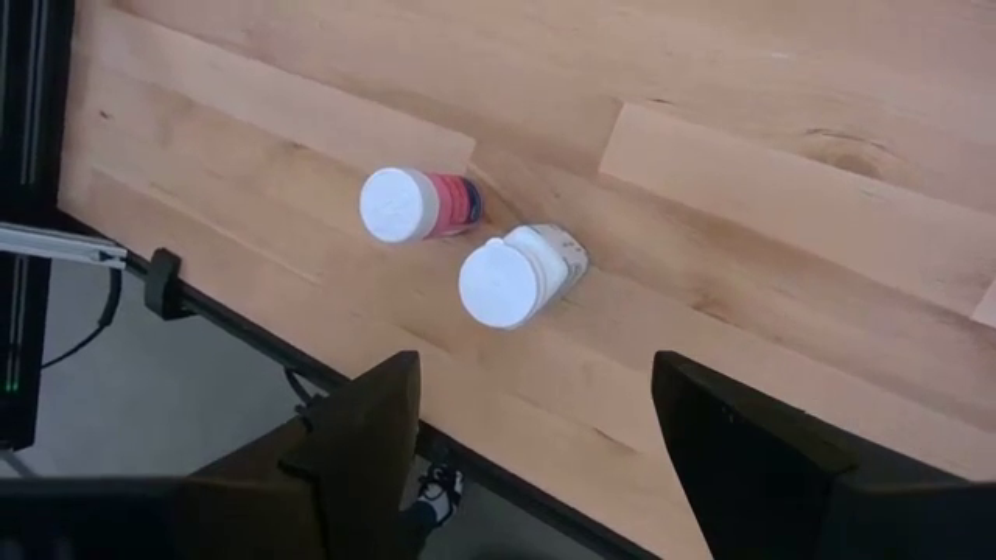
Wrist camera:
What left-right shift would put the TCP in line with the pink bottle located at [444, 204]? Use cm.
left by 3.8 centimetres
Tell me the along-axis distance from the gripper's tips to the white bottle located at [537, 269]. Use cm.
12.2 centimetres
Tool tip moves 11 centimetres along its heading. Still short of the pink bottle located at [444, 204] afterwards? Write 1 for yes and 0 for no.
1
